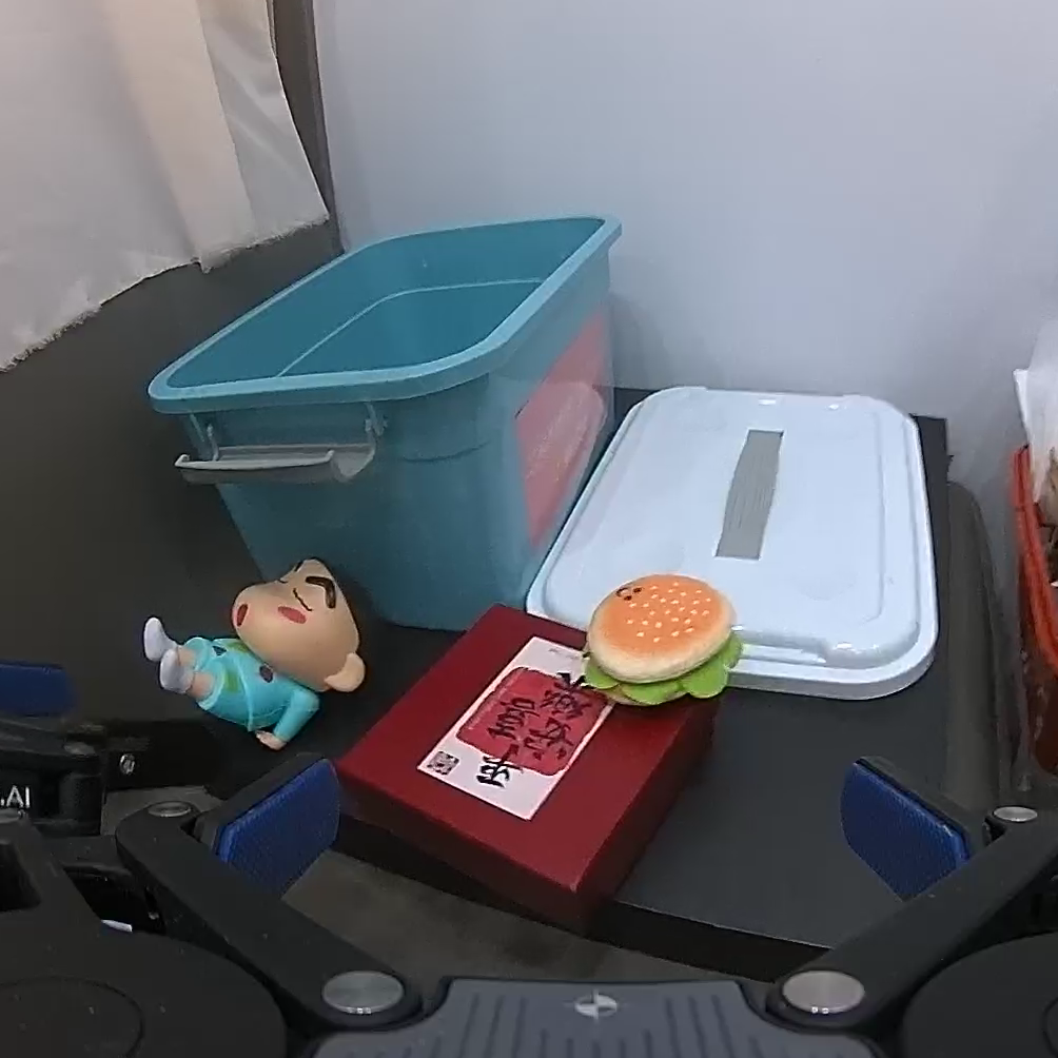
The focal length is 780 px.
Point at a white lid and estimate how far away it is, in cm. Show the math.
Position in the image: (785, 500)
Edges: (560, 531), (932, 551)
Size in the image = √((932 - 560)² + (551 - 531)²) = 373 px
Actual size ≈ 20.2 cm
Distance from the camera = focal length × actual size / size in the image = 780 × 20.2 / 373 = 42.2 cm
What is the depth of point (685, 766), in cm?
30.1
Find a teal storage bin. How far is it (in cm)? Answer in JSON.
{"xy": [405, 418], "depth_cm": 30.9}
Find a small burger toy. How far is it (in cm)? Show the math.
Position in the image: (662, 638)
Edges: (587, 640), (738, 640)
Size in the image = 738 - 587 = 151 px
Actual size ≈ 5.6 cm
Distance from the camera = focal length × actual size / size in the image = 780 × 5.6 / 151 = 28.9 cm
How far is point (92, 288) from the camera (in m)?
0.338
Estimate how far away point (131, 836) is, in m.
0.075
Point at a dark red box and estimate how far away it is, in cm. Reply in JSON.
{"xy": [504, 719], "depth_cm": 29.4}
